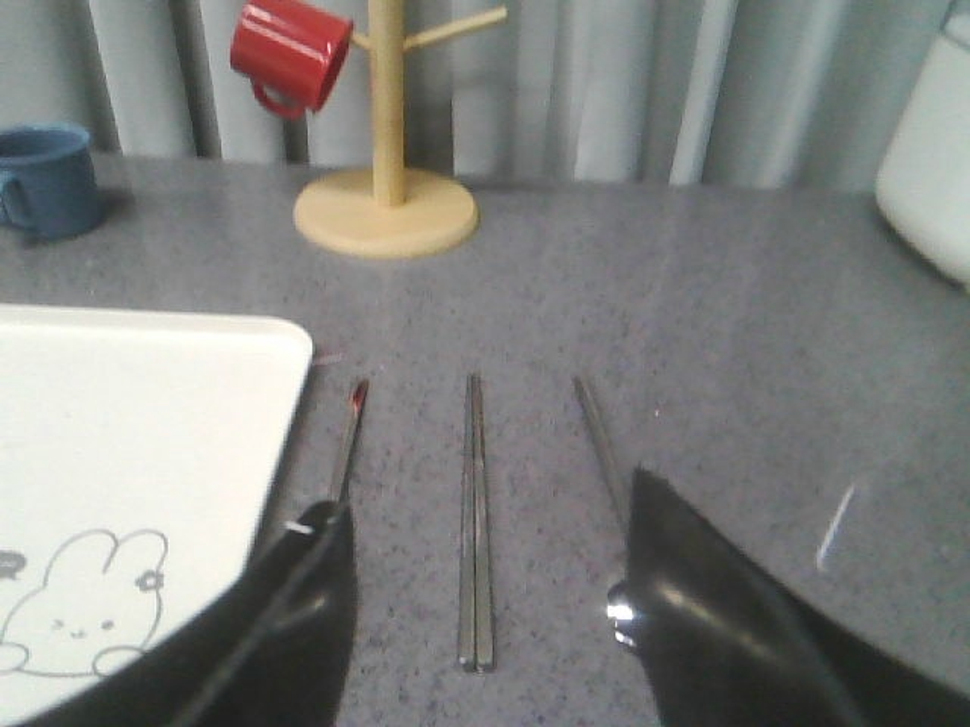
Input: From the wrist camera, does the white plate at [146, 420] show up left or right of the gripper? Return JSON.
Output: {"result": "left"}
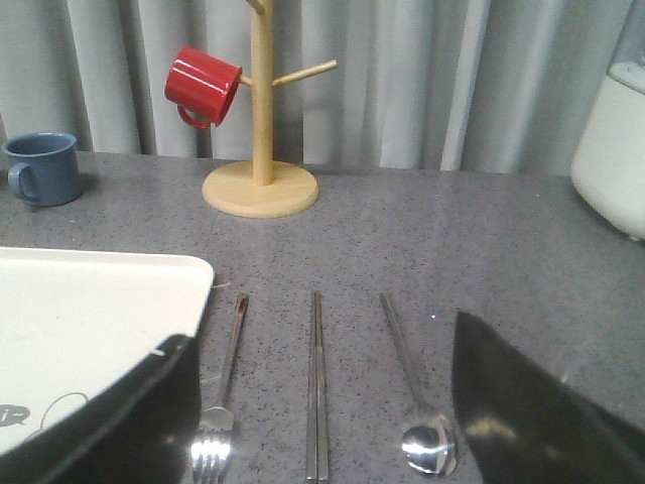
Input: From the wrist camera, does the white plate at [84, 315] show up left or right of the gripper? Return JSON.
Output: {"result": "left"}
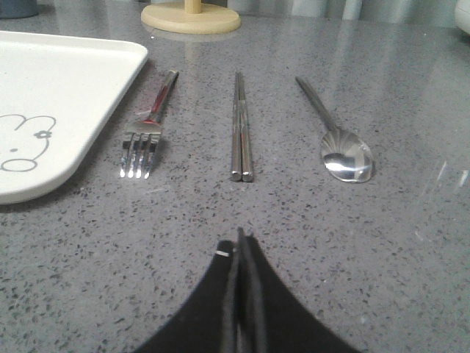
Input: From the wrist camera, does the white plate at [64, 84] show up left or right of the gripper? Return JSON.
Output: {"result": "left"}
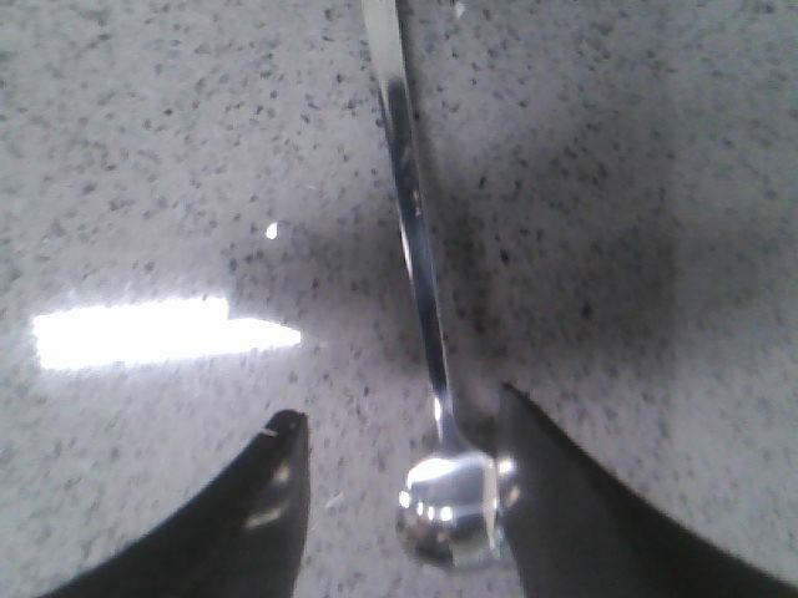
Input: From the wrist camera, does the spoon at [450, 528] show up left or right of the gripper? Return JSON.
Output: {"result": "right"}
